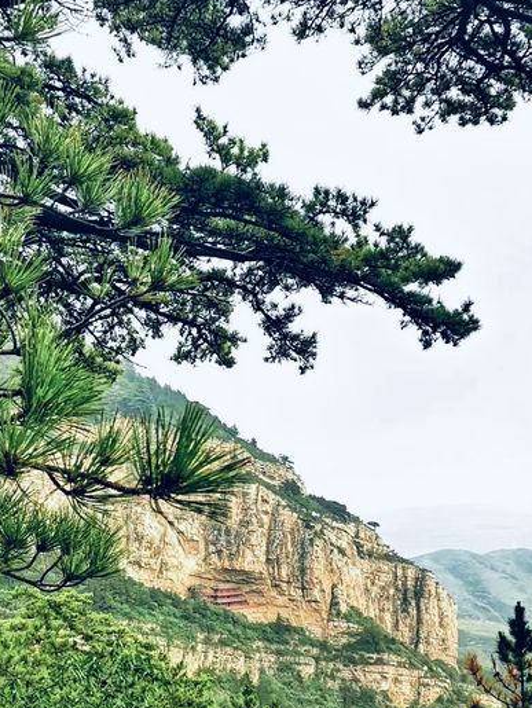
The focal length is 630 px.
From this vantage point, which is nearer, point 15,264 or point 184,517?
point 184,517

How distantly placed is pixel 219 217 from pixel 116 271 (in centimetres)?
189

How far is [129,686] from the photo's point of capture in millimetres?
5372

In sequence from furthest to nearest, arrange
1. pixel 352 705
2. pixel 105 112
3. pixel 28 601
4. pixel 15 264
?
pixel 352 705, pixel 28 601, pixel 105 112, pixel 15 264

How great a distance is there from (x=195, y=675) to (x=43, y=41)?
7.99 meters

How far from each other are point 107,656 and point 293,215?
4.66 m

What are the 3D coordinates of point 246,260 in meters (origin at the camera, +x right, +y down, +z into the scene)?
(-0.18, -0.80, 5.57)

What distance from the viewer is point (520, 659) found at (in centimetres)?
775

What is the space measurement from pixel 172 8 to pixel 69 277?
9.86 feet

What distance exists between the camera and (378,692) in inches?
2485

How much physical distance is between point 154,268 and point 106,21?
458 cm

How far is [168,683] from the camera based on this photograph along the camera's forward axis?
20.6 ft

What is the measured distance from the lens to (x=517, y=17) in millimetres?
6185

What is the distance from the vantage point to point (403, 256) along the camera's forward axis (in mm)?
5276

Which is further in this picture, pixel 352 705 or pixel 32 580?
pixel 352 705

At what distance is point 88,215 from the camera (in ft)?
13.3

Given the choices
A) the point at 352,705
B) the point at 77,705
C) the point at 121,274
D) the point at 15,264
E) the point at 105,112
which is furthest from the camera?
the point at 352,705

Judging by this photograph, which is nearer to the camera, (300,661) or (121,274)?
(121,274)

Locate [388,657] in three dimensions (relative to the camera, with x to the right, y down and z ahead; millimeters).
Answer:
(13801, 34466, 69131)

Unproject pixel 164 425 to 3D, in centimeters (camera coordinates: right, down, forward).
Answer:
(-31, 22, 185)

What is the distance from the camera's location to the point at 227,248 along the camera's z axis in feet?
18.6

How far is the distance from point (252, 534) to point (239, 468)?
75.9m

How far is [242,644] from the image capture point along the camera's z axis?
2362 inches
